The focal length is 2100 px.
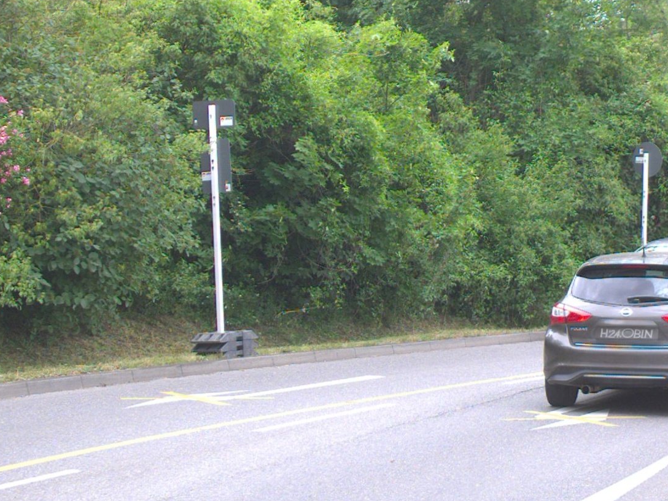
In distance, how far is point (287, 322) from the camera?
29256mm

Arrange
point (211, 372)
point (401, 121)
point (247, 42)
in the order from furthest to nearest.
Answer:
point (401, 121) → point (247, 42) → point (211, 372)

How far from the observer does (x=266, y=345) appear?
2512 cm

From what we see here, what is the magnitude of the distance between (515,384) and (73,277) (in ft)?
16.9

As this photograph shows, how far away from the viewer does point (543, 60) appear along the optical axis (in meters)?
37.3

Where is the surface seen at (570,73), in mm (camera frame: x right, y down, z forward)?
(4113, -3069, 36611)

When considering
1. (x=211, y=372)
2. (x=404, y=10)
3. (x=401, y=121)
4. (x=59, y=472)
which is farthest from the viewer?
(x=404, y=10)

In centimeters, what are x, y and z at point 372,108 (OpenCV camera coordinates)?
(52, -190, 2839)

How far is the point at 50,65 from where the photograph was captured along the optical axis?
2504 centimetres

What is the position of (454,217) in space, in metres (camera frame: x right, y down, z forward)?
(1.80, -0.50, 31.51)

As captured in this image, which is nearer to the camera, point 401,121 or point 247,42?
point 247,42

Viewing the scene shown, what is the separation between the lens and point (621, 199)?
3677 cm

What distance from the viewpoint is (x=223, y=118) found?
2505 cm

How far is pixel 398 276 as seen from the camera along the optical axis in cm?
3018

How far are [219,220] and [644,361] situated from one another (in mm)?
9880

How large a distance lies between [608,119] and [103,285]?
1576 cm

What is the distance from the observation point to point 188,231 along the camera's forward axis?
2551 centimetres

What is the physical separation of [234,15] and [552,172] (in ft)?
30.0

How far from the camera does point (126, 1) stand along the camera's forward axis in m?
28.8

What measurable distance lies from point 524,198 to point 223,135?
7558 millimetres

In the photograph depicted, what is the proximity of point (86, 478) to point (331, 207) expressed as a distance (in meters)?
14.7

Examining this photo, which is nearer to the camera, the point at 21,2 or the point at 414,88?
the point at 21,2

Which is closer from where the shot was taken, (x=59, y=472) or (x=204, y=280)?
(x=59, y=472)
